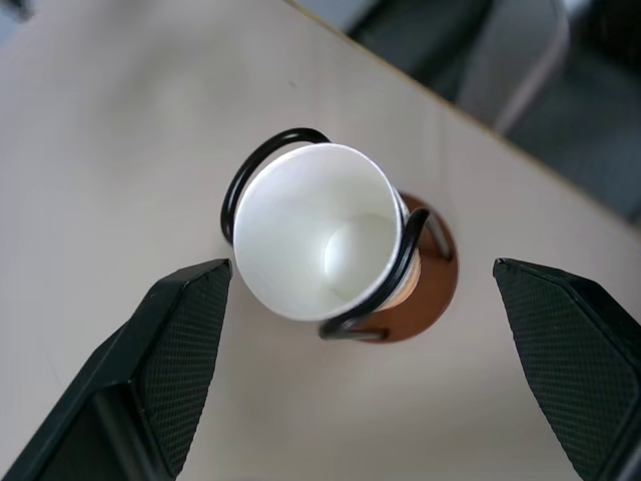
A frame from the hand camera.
**Compute the depth of the spot at [308, 105] in camera coordinates.**
12.0 inches

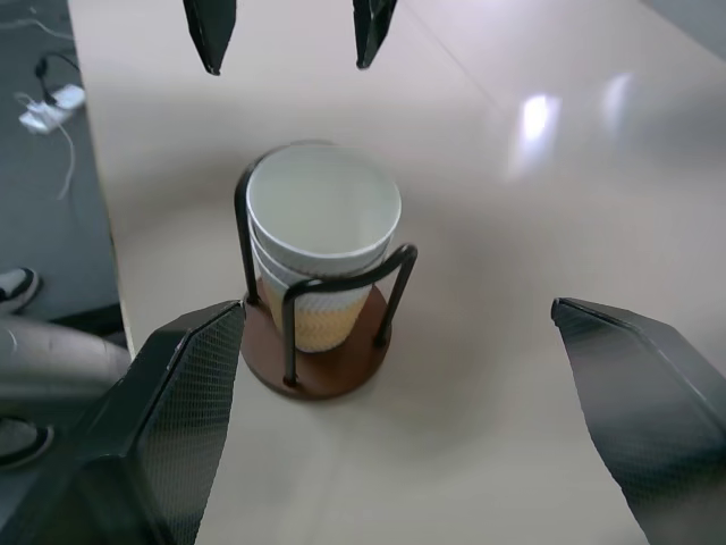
**Compute the depth of the spot at [488, 132] in camera coordinates.**
17.8 inches

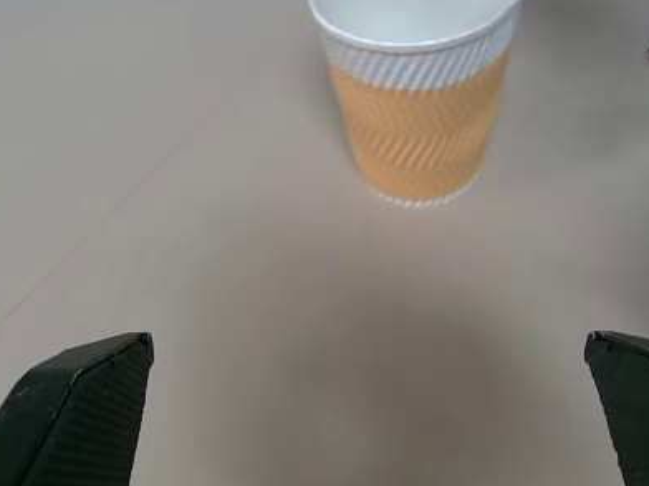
**Compute the depth of the spot at [466, 314] in camera coordinates.**
9.6 inches

